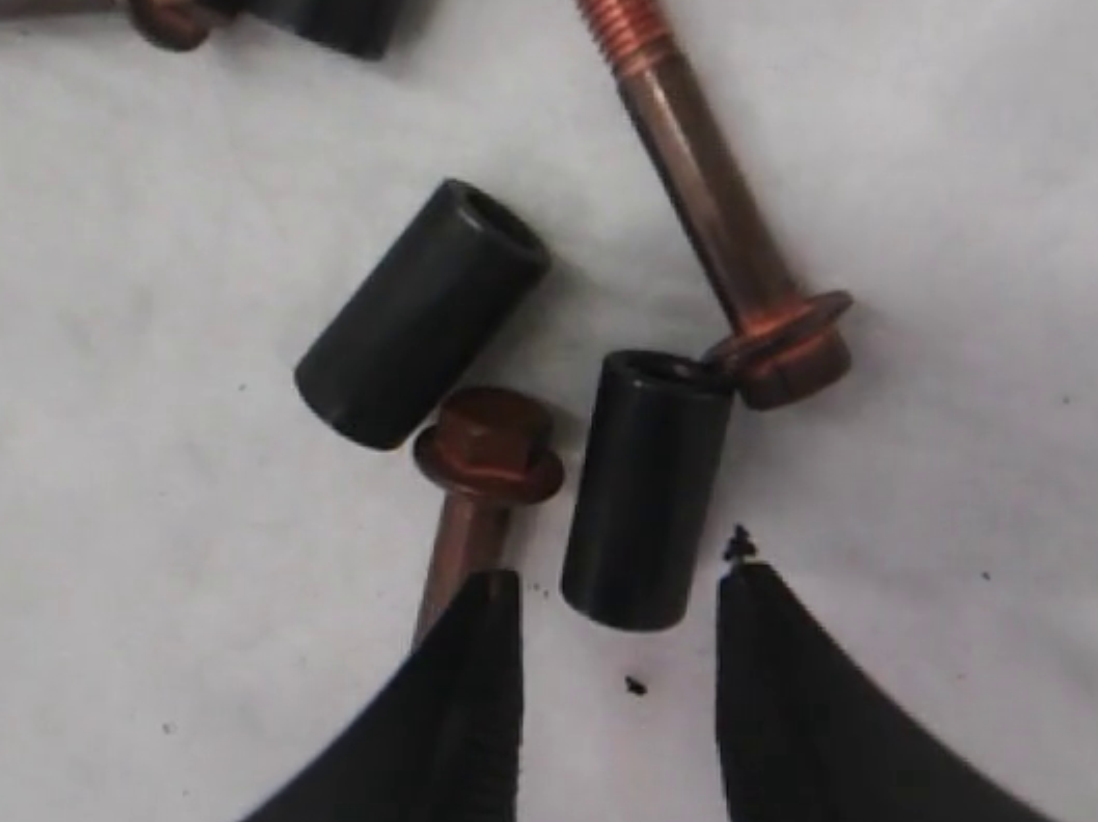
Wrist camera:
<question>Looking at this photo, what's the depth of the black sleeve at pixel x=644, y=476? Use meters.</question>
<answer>Close to 0.129 meters.</answer>
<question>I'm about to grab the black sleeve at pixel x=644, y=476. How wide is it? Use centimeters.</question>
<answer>Around 1.7 centimeters, I'd say.</answer>
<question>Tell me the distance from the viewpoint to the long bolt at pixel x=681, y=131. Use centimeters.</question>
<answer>Looks like 12.5 centimeters.</answer>
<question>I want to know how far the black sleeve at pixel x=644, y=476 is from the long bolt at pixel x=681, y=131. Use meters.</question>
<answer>About 0.043 meters.</answer>
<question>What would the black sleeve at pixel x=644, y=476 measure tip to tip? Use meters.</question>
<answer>About 0.036 meters.</answer>
